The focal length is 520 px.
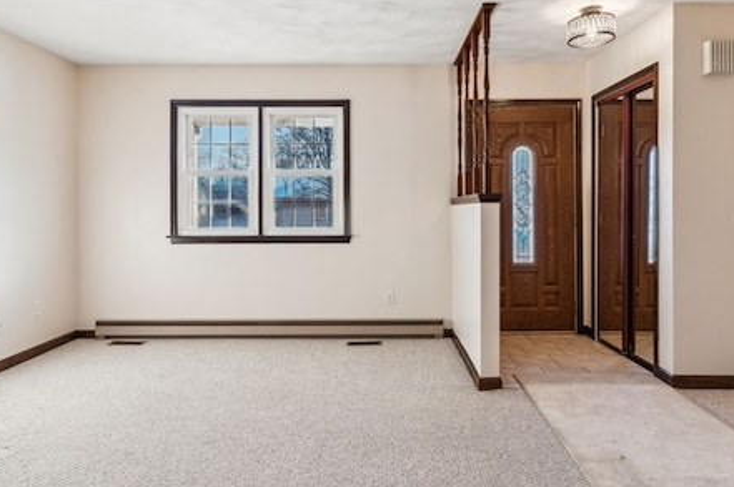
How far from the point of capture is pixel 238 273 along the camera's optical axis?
5.00 meters

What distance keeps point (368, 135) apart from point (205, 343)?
2443 millimetres

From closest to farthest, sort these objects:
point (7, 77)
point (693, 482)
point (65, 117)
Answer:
point (693, 482)
point (7, 77)
point (65, 117)

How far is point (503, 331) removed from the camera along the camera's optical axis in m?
5.13

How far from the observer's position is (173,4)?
11.1ft

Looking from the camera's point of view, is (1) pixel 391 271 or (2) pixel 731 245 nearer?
(2) pixel 731 245

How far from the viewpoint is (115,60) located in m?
4.75

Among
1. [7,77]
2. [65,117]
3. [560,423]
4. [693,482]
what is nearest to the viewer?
[693,482]

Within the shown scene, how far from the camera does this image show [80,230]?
16.4 ft

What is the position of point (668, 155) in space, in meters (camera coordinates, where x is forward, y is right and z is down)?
(3.53, 2.09, -0.61)

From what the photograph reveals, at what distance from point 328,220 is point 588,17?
9.17 feet

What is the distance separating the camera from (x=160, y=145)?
16.2ft

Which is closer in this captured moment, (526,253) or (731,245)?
(731,245)

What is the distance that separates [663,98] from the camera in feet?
11.7

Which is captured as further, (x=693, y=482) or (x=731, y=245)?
(x=731, y=245)

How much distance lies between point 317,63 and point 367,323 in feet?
8.18

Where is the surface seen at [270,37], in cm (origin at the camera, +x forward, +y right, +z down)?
(404, -76, -164)

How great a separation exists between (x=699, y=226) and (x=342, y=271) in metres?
2.94

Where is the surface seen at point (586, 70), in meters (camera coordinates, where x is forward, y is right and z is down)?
(4.85, 2.11, -1.66)

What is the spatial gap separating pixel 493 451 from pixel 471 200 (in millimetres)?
1763

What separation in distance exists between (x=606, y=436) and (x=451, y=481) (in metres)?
0.99

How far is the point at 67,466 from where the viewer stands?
2.54 metres

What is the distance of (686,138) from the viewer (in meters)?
3.44
